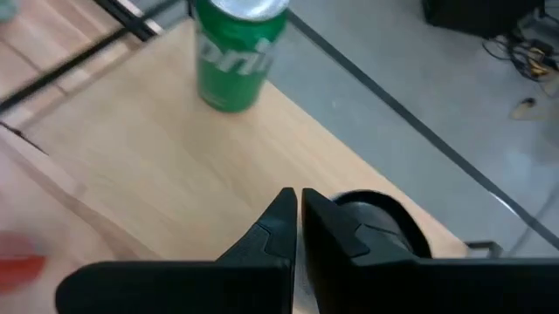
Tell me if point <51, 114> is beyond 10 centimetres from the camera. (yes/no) Yes.
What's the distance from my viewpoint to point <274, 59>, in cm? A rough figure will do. About 157 centimetres.
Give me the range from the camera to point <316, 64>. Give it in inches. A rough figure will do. Point <316, 64> sits about 64 inches away.
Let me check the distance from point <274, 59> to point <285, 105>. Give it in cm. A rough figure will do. 135 centimetres or so.
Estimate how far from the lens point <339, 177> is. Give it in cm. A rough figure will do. Approximately 30 centimetres.
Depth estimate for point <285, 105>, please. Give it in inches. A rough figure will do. Estimated at 12 inches.
